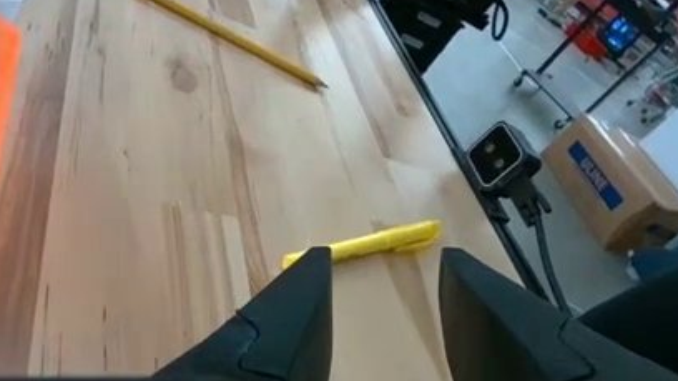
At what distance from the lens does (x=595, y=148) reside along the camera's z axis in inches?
118.48

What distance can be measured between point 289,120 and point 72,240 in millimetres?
189

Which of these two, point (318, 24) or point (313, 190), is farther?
point (318, 24)

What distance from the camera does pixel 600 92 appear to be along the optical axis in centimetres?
362.6

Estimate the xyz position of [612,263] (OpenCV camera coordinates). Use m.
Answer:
(1.404, 0.375, 2.742)

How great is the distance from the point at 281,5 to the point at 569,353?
49.9 cm

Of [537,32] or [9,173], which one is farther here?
[537,32]

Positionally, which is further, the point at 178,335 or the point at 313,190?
the point at 313,190

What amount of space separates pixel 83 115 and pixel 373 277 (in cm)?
17.9

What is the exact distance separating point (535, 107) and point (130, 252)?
380.1 cm

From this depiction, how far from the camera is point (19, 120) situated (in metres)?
0.250

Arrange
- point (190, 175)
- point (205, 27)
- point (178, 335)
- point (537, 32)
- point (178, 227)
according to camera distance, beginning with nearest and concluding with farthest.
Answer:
point (178, 335), point (178, 227), point (190, 175), point (205, 27), point (537, 32)

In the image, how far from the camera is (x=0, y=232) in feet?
0.684

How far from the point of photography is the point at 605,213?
9.259ft

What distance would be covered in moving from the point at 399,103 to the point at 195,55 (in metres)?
0.209

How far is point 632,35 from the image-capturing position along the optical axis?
3.417 meters

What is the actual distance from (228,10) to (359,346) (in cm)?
30.5

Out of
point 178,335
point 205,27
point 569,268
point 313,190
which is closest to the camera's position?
point 178,335

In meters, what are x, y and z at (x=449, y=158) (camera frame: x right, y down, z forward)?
(0.100, -0.029, 0.486)

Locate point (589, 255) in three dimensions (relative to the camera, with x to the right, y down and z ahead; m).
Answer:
(1.247, 0.323, 2.665)

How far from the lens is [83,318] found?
0.668ft

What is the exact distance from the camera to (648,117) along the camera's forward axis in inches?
133.35

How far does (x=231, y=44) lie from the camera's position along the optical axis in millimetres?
410
